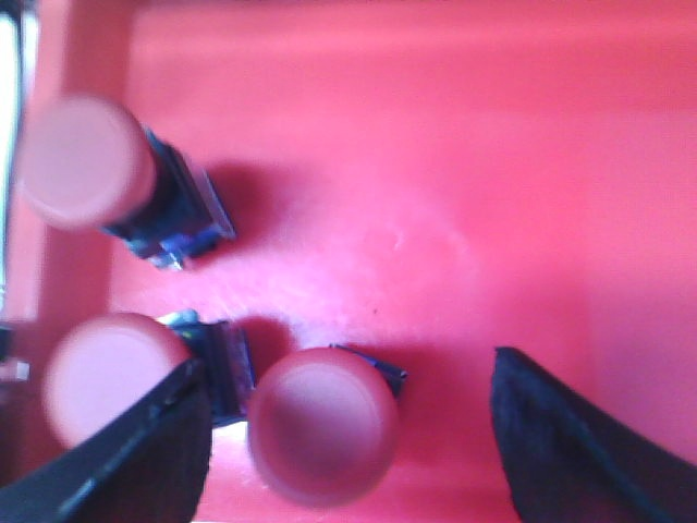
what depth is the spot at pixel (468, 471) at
19.6 cm.
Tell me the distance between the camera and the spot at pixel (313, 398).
13.0 cm.
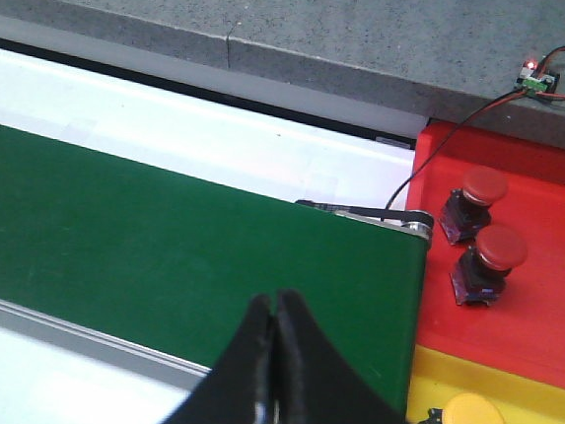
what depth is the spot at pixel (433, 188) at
50.6 cm.
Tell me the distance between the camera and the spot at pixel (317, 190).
50.0 cm.
